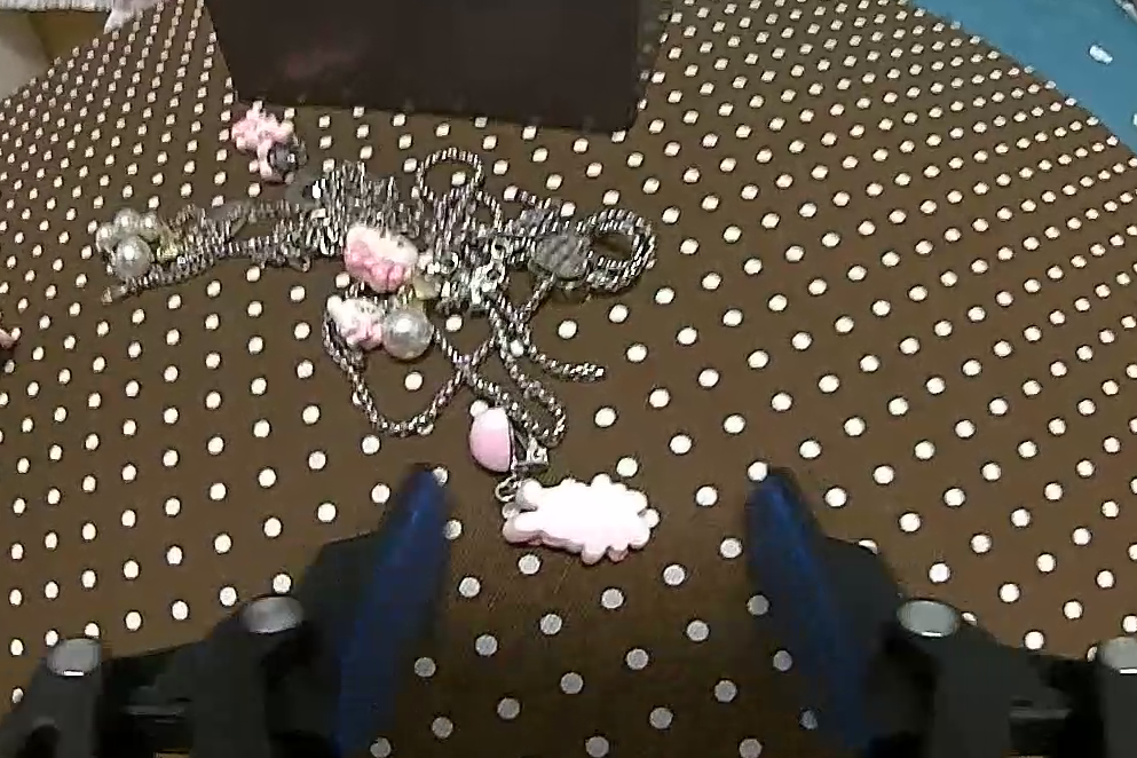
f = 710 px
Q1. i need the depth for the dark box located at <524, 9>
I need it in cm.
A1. About 17.3 cm

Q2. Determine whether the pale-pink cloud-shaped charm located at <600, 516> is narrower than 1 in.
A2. Yes

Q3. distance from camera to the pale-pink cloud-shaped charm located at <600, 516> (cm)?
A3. About 12.2 cm

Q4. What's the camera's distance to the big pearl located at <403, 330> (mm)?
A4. About 146 mm

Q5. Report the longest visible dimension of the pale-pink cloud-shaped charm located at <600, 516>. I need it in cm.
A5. About 2.7 cm

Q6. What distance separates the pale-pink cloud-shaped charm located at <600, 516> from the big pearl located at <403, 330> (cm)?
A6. About 5.8 cm

